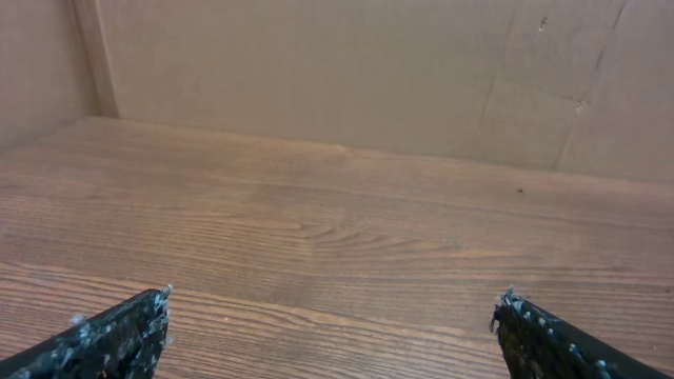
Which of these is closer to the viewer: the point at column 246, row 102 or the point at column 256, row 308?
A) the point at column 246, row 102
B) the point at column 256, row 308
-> B
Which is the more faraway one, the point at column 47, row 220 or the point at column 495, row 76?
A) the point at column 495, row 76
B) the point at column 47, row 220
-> A
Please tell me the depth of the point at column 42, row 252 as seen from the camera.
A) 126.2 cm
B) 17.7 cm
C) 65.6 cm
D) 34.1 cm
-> D
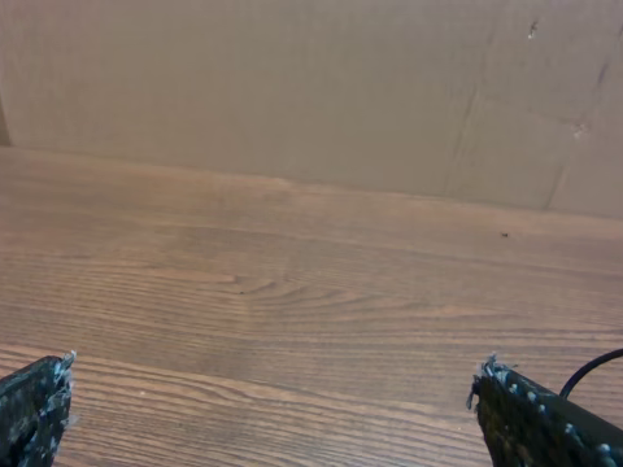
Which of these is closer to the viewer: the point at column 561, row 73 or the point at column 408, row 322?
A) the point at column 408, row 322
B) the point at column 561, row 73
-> A
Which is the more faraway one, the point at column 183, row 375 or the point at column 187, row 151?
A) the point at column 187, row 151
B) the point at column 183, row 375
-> A
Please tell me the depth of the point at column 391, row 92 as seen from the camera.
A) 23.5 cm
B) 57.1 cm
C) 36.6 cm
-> B
